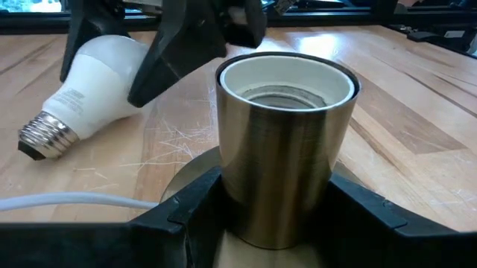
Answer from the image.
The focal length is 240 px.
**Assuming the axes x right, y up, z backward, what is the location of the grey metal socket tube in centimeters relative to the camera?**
1.7, 1.5, -8.7

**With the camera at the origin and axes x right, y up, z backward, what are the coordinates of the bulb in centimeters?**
-10.1, 2.1, -15.9

